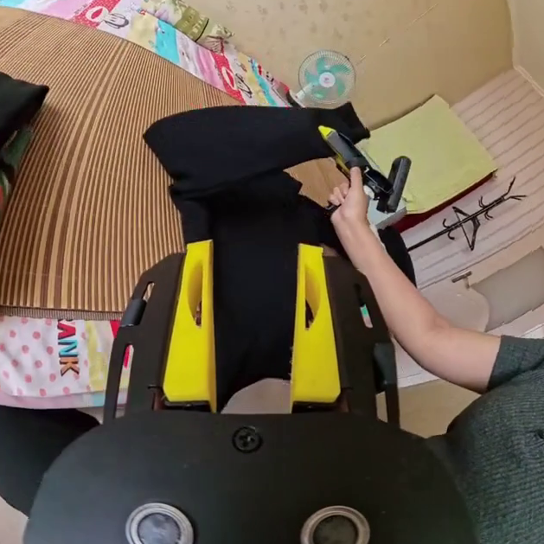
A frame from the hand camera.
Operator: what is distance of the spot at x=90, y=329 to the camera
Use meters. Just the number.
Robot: 0.274
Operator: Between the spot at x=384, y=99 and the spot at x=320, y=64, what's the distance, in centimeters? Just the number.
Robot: 105.2
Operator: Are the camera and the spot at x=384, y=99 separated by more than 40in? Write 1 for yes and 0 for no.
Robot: 1
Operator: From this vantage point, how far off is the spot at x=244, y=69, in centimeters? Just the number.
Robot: 113.8
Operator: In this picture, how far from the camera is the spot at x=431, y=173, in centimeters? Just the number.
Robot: 202.3
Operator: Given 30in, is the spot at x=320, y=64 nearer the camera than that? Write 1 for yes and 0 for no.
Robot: 0
